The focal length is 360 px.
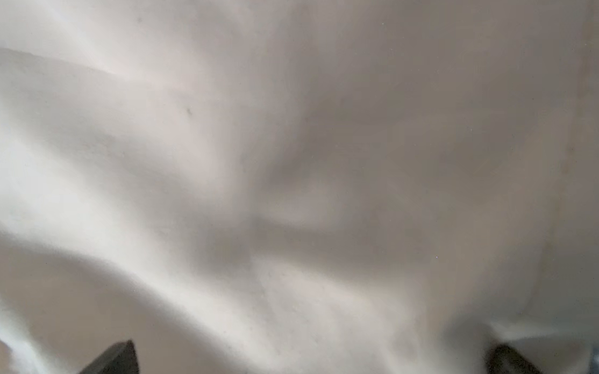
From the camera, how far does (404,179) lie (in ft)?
0.310

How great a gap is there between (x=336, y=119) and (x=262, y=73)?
0.075ft

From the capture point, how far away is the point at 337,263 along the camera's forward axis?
0.355 ft

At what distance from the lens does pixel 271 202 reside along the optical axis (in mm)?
109

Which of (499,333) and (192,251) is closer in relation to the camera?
(499,333)

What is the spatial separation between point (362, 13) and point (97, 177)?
0.098 metres

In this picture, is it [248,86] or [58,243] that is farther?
[58,243]

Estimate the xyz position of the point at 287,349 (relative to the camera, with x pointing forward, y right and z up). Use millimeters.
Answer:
(126, -4, -51)

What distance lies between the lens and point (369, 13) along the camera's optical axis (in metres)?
0.082

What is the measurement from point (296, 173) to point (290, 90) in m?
0.022

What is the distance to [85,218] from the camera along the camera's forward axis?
132mm

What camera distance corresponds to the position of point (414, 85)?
0.281 feet

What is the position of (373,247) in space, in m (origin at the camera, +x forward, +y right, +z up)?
(0.103, 0.021, -0.016)

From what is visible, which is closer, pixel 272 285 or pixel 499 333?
pixel 499 333

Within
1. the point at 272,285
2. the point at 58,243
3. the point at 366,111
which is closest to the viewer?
the point at 366,111

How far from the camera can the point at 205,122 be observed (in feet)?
0.350

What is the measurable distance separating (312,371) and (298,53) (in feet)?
0.314

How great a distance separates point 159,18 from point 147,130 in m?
0.032

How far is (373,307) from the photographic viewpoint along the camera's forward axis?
0.109 meters

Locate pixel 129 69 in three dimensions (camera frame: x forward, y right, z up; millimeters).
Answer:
(109, -51, 34)

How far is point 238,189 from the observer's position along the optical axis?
0.112 m

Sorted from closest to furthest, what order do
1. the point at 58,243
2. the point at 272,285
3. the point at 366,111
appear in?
the point at 366,111 → the point at 272,285 → the point at 58,243

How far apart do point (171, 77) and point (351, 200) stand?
62mm
